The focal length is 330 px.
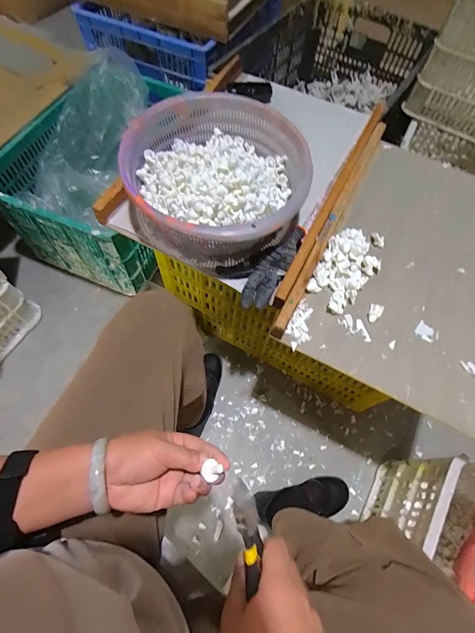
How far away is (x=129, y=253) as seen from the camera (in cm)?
84.9

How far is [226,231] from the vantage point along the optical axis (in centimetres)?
51.7

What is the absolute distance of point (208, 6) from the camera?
0.89 metres

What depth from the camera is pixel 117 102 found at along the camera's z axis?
90.9 cm

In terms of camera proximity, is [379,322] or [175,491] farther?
[379,322]

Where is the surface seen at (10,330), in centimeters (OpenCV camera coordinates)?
(-61.8, 3.8, 90.1)

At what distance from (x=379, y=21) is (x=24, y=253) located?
1392mm

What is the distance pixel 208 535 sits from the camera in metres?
0.78

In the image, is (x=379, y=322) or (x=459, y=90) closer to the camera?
(x=379, y=322)

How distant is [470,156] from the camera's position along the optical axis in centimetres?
124.9

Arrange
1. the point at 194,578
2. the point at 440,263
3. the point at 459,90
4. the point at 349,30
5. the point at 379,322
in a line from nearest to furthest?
the point at 194,578 → the point at 379,322 → the point at 440,263 → the point at 459,90 → the point at 349,30

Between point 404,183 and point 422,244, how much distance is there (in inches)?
6.33

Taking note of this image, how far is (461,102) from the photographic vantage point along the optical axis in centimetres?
93.2

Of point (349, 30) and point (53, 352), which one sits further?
point (349, 30)

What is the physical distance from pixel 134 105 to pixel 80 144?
0.22 meters

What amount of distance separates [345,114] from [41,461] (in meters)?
1.05

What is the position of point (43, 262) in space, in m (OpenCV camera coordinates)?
(-0.620, -0.173, 1.056)

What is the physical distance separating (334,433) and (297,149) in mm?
707

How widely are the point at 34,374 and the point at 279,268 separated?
763mm

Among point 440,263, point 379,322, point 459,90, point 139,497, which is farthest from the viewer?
point 459,90

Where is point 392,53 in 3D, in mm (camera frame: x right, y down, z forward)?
(530, -901, 1133)

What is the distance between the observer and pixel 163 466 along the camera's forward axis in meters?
0.33

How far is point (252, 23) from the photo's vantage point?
41.40 inches
